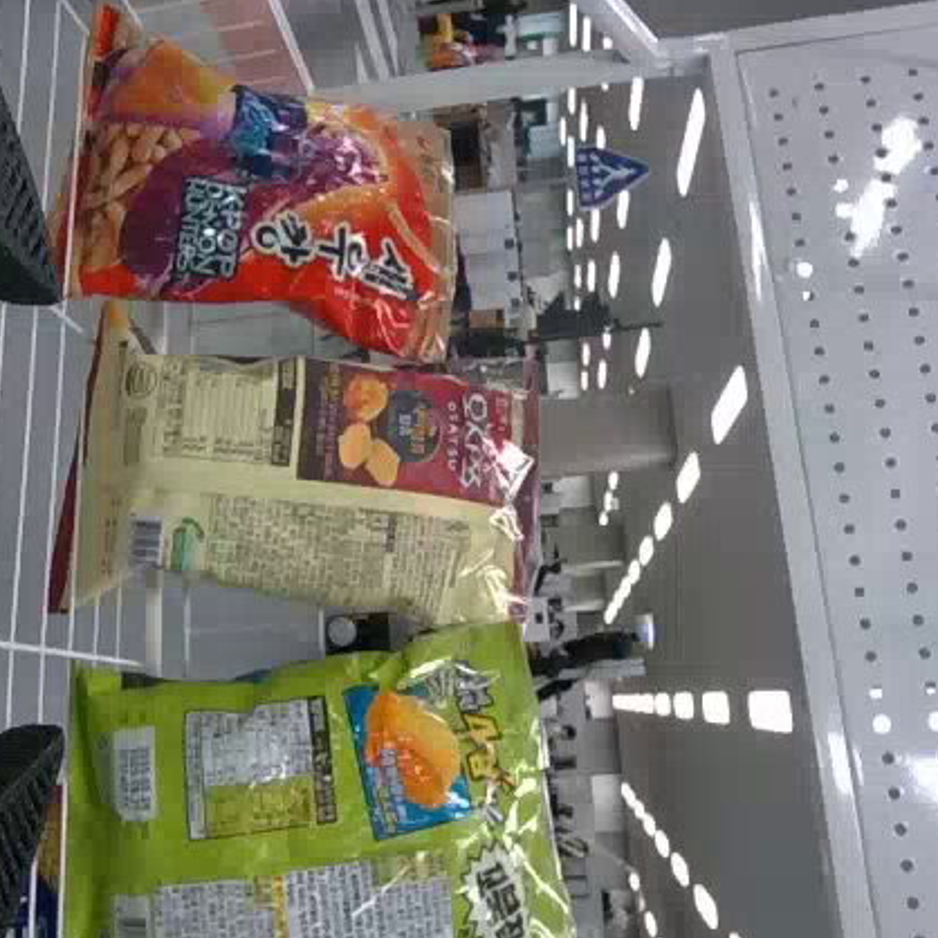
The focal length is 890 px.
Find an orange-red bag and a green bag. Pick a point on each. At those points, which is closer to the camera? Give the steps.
Orange-red bag: pixel (265, 198), depth ≈ 45.1 cm
Green bag: pixel (319, 831), depth ≈ 39.1 cm
Depths: 39.1 < 45.1
Closer to the camera: green bag
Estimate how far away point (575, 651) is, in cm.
433.3
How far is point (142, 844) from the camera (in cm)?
38.5
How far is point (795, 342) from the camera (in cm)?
47.0
